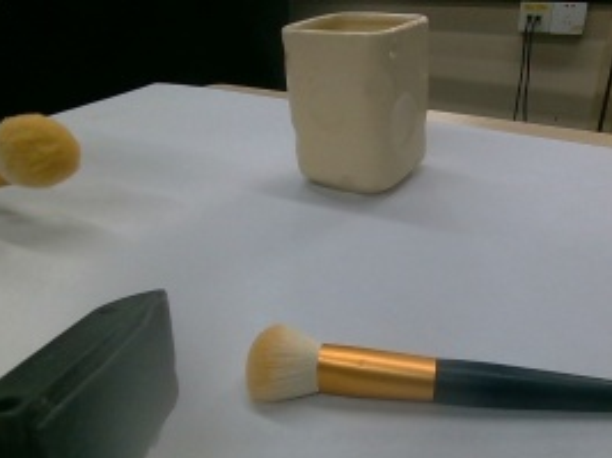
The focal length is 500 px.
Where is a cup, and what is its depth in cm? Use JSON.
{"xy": [356, 74], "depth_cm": 30.7}
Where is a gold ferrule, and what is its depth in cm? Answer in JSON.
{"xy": [361, 372], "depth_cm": 19.5}
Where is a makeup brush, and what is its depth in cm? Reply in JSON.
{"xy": [299, 367], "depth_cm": 19.4}
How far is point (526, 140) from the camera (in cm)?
43.7
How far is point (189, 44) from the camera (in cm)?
110.8
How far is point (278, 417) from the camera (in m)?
0.20
